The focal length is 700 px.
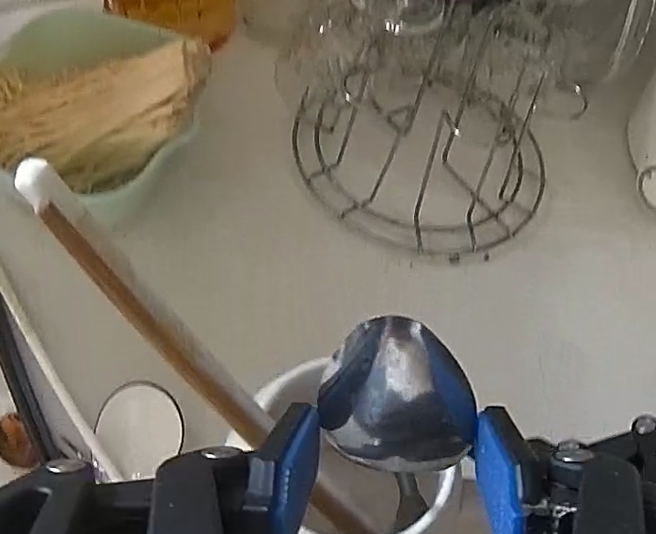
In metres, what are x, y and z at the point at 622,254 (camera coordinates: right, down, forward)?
(0.197, -0.008, 0.445)

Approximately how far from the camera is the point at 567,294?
1.387 ft

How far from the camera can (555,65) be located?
0.43 m

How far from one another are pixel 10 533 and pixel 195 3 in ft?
1.42

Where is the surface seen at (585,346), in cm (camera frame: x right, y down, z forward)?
(15.4, 4.8, 40.4)

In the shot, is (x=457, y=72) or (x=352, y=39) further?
(x=457, y=72)

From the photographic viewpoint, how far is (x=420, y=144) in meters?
0.47

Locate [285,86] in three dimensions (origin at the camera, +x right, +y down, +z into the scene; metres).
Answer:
(-0.031, -0.127, 0.489)

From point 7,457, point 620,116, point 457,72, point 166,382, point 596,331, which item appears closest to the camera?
point 7,457

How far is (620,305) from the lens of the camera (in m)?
0.42

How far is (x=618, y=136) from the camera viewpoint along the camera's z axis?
0.51 meters

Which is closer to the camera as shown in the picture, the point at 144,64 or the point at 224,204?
the point at 144,64

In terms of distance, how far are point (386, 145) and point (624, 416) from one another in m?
0.23

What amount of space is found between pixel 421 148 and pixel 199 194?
15.2cm

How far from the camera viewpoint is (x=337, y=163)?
0.45 m

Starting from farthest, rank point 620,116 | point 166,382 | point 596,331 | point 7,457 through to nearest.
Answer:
1. point 620,116
2. point 596,331
3. point 166,382
4. point 7,457

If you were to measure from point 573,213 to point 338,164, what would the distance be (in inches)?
6.41

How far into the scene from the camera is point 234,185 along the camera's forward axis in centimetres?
43.6

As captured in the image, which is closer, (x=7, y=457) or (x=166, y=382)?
(x=7, y=457)

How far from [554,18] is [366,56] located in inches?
5.06

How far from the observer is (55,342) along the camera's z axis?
36.4 cm

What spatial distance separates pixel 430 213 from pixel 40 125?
24.3 centimetres

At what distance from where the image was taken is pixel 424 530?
0.21 metres
